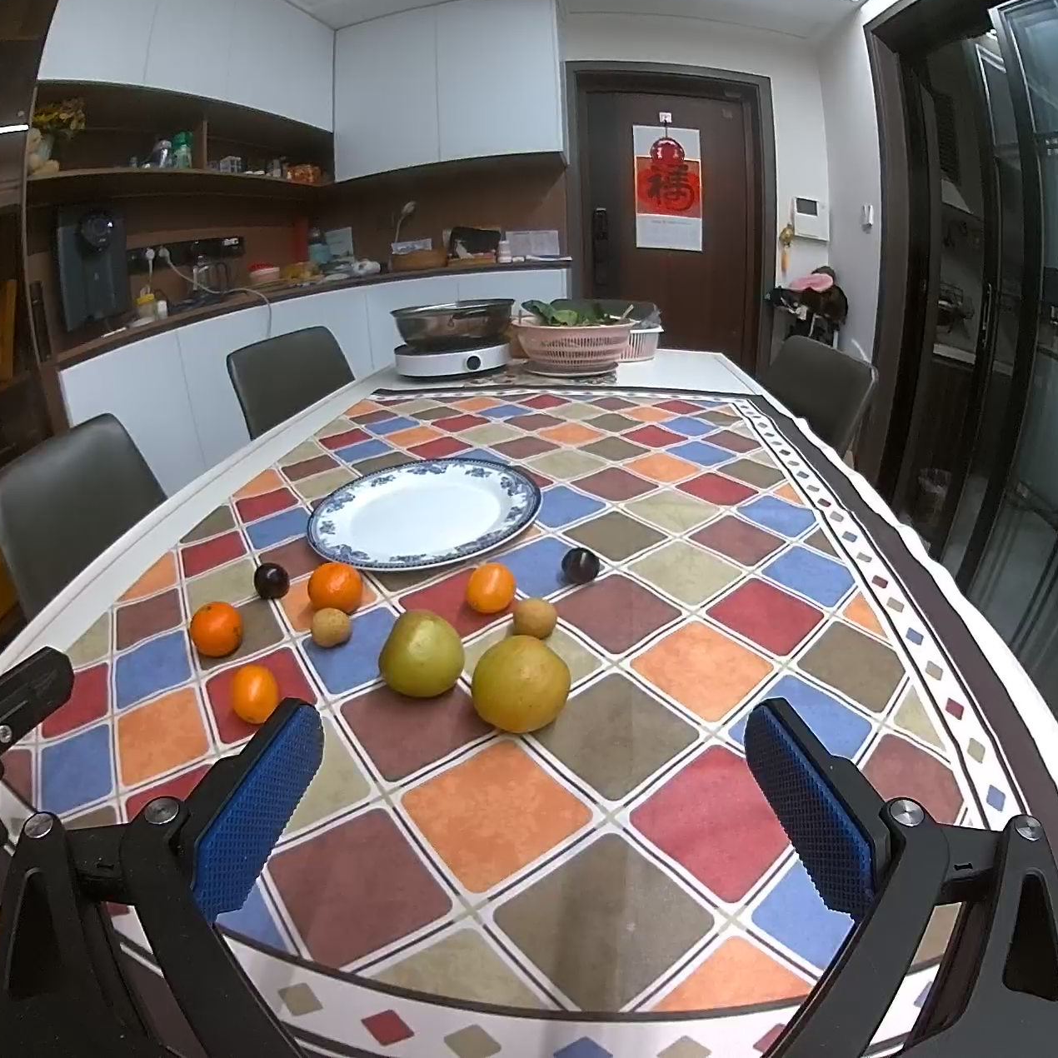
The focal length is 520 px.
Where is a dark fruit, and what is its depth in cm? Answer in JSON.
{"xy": [579, 563], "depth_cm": 36.0}
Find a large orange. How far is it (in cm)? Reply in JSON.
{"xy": [214, 627], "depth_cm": 29.6}
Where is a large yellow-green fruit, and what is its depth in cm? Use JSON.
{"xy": [519, 683], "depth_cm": 24.0}
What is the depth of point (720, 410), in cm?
76.7
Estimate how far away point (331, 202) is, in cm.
198.8
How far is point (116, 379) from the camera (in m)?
0.83
